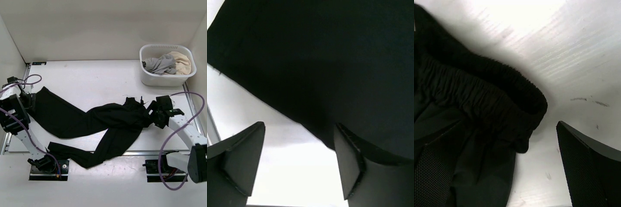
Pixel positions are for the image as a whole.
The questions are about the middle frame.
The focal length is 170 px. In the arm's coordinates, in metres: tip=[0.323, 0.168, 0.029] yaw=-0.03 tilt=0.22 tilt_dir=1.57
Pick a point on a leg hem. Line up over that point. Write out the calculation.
Leg hem: at (237, 57)
Spot straight below the gripper: (299, 109)
Error right in the image ~ -0.048 m
Error up in the image ~ 0.053 m
Image right, in the arm's axes = (cos(yaw), sin(yaw)) = (cos(-0.03), sin(-0.03)) = (1.000, -0.030)
Image up, in the arm's axes = (-sin(yaw), cos(yaw)) = (0.030, 1.000)
Move = error right * image right + error up * image up = -0.048 * (1.000, -0.030) + 0.053 * (0.030, 1.000) = (-0.046, 0.054) m
New position = tip + move = (0.323, 0.168) + (-0.046, 0.054) = (0.277, 0.222) m
Distance to move = sqrt((-0.046)**2 + 0.054**2) = 0.071 m
Lined up to begin with (within 0.02 m)? 0.071 >= 0.02, so no
